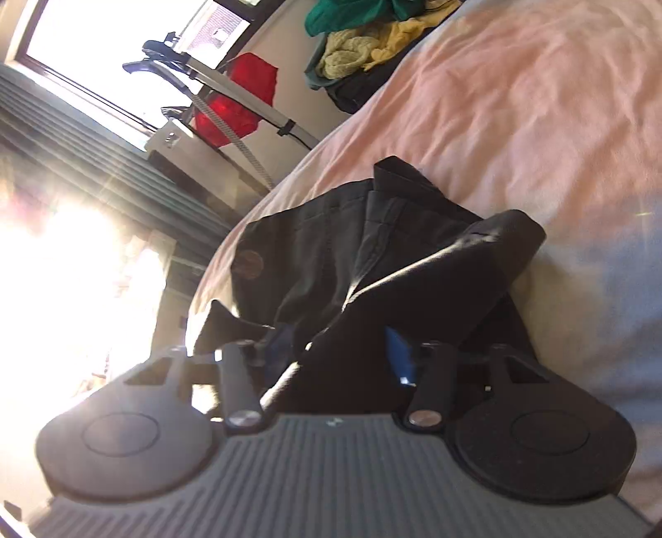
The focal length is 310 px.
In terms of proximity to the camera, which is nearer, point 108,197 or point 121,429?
point 121,429

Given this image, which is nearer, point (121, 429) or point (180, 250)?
point (121, 429)

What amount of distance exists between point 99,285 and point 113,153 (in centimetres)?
74.7

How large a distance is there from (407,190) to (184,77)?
42.91 inches

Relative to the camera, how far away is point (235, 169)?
1.18 m

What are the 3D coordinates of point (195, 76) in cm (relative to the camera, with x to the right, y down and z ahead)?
(-45.6, -58.6, 79.1)

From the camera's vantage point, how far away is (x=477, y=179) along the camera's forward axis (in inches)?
9.71

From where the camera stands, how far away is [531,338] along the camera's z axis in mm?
162

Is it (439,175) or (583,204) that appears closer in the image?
(583,204)

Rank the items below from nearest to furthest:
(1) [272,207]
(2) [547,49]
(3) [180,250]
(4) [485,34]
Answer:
(2) [547,49]
(4) [485,34]
(1) [272,207]
(3) [180,250]

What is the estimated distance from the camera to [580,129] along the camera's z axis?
0.587ft

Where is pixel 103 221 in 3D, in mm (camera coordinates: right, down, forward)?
(-1456, -237, 1511)

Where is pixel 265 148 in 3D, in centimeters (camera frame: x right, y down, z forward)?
(-37.9, -59.0, 154.5)

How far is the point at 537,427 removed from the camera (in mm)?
47

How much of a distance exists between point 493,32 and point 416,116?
17.3cm

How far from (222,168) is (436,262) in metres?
1.11

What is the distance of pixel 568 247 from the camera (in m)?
0.17

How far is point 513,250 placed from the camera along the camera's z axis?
131 millimetres

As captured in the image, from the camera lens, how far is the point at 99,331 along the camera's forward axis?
1264mm

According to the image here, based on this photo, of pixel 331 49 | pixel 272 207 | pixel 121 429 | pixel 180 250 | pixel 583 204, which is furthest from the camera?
pixel 180 250

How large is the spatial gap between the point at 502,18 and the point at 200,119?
1.11 metres

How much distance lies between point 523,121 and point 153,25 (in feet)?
6.13

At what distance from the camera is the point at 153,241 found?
1536 mm
